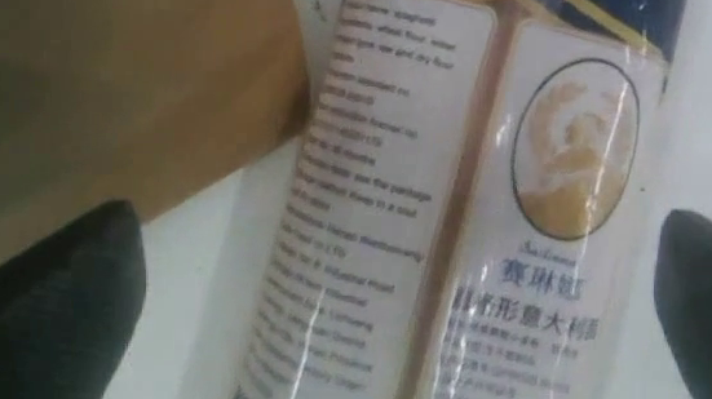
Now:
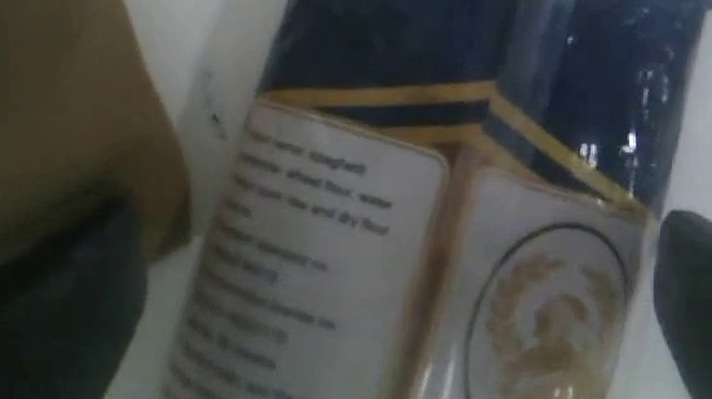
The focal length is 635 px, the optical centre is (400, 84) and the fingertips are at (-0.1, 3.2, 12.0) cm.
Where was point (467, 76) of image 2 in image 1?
out of view
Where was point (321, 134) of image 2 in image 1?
out of view
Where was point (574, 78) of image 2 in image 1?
out of view
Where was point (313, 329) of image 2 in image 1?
[401, 137]
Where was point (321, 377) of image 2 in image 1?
[407, 171]
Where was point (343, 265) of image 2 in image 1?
[420, 91]
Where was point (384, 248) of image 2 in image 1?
[450, 78]
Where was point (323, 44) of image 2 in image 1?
out of view
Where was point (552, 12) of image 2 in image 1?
out of view
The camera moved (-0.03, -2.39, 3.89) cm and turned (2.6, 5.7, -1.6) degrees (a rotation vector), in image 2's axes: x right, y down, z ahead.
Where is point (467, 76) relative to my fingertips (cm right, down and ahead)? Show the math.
In image 1: out of view, so can't triangulate
Depth by eye: about 11.6 cm
Right of the camera = (x - centre x) * depth / focal length = (467 - 400) * 11.6 / 635 = 1.2 cm
Down from the camera = (y - centre y) * depth / focal length = (76 - 84) * 11.6 / 635 = -0.1 cm
From the fingertips = (right, down, depth) - fingertips = (1.2, -0.1, 11.6) - (-0.1, 3.2, 12.0) = (1.3, -3.3, -0.4) cm
Is that point where the fingertips would close? no
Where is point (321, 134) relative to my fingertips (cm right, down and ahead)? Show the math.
In image 1: out of view, so can't triangulate
Depth by eye: about 11.5 cm
Right of the camera = (x - centre x) * depth / focal length = (321 - 400) * 11.5 / 635 = -1.4 cm
Down from the camera = (y - centre y) * depth / focal length = (134 - 84) * 11.5 / 635 = 0.9 cm
From the fingertips = (right, down, depth) - fingertips = (-1.4, 0.9, 11.5) - (-0.1, 3.2, 12.0) = (-1.3, -2.3, -0.5) cm
Is that point where the fingertips would close? no
